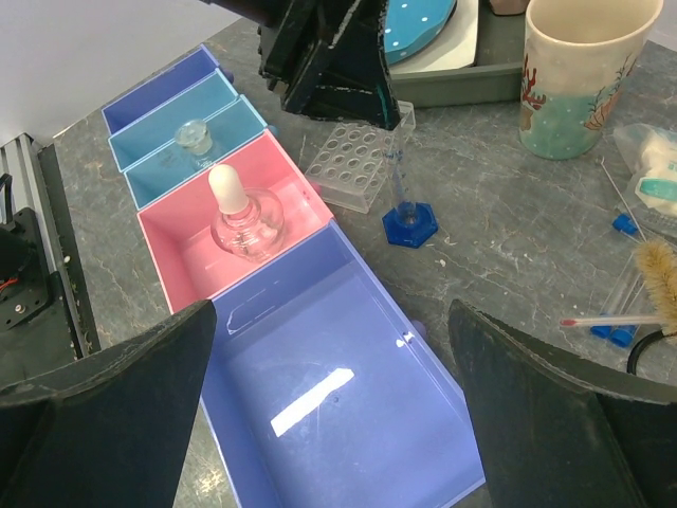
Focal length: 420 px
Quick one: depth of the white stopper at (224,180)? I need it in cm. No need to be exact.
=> Roughly 37 cm.
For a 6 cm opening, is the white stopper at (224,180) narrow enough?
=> yep
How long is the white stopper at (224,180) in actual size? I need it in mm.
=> 46 mm.
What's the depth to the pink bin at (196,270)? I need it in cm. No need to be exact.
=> The depth is 47 cm.
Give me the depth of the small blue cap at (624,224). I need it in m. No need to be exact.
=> Somewhere near 0.36 m.
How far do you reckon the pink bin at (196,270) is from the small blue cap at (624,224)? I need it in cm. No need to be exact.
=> Close to 43 cm.
